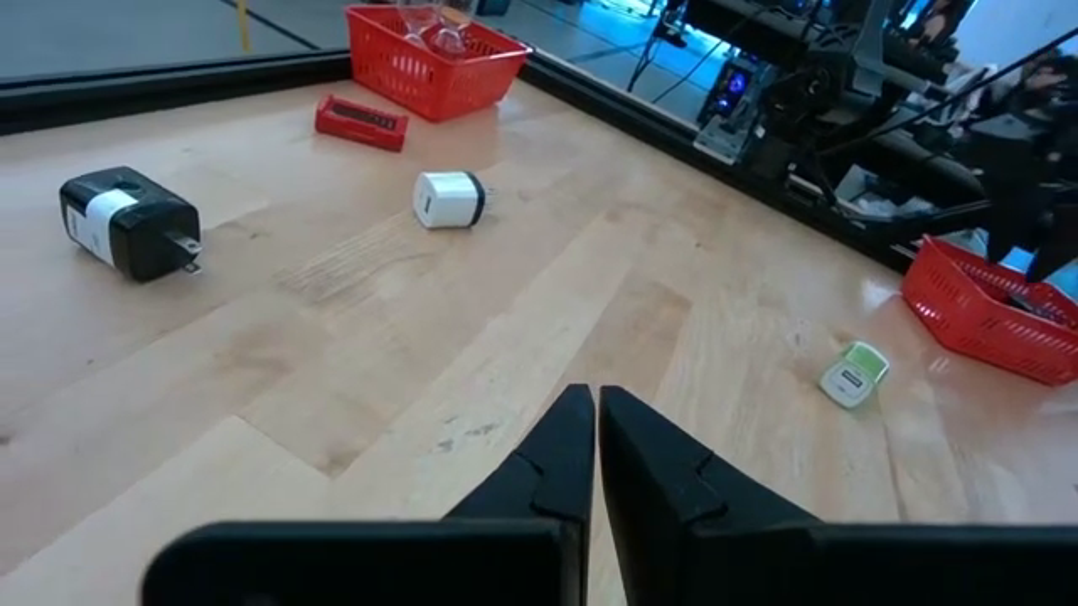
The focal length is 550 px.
Estimate where the white charger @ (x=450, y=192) is relative to the camera in 3D, returning x, y, z in millimeters with axes x right, y down, z forward. Answer: -55, -69, 325
Using a camera-centered coordinate system with x right, y down, z forward, where is the black adapter, in millimeters? Answer: -163, -35, 212
Using the camera axes x right, y down, z forward, what are the x, y, z coordinates of the white label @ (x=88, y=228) in millimeters? Answer: -183, -33, 217
